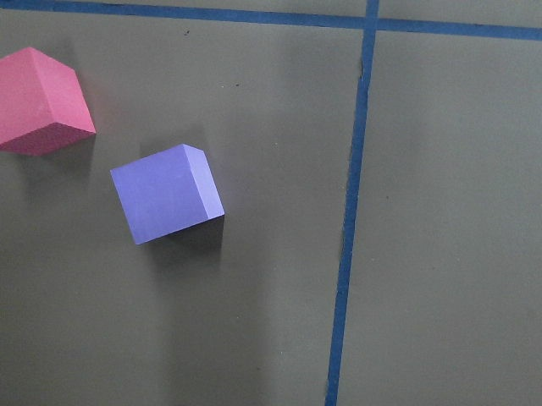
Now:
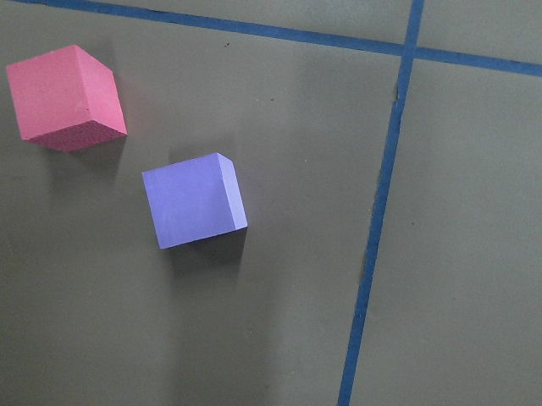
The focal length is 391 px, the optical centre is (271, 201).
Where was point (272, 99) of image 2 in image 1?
[237, 84]
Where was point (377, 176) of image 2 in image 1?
[348, 153]
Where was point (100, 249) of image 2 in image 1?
[81, 249]
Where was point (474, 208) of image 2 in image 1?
[447, 177]
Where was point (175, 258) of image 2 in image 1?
[156, 252]
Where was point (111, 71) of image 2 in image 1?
[73, 70]
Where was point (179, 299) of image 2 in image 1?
[165, 291]
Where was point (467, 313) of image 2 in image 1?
[447, 280]
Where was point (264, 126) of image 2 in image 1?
[232, 112]
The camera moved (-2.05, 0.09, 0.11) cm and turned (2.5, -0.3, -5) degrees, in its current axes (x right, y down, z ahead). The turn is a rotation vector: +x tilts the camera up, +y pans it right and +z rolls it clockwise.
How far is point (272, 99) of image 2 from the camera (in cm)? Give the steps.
Same point in image 1: (237, 84)
Lens distortion: small
Without the rotation = (237, 84) rotated by (-2.5, 0.3, 5) degrees = (249, 100)
Shift in x = 249 − 272 = -23 px
Pixels from centre = 249 − 271 = -22 px
Depth = (focal length × move right − pixels from centre × move ahead) ÷ shift = (391 × (-2.05) − (-22) × 0.11) ÷ (-23) = (-801.55 − (-2.42)) ÷ (-23) = -799.13 ÷ (-23) = 34.7 cm
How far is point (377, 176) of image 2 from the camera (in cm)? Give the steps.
Same point in image 1: (348, 153)
Lens distortion: small
Without the rotation = (348, 153) rotated by (-2.5, 0.3, 5) degrees = (353, 177)
Shift in x = 353 − 377 = -24 px
Pixels from centre = 353 − 271 = 82 px
Depth = (focal length × move right − pixels from centre × move ahead) ÷ shift = (391 × (-2.05) − 82 × 0.11) ÷ (-24) = (-801.55 − 9.02) ÷ (-24) = -810.57 ÷ (-24) = 33.8 cm
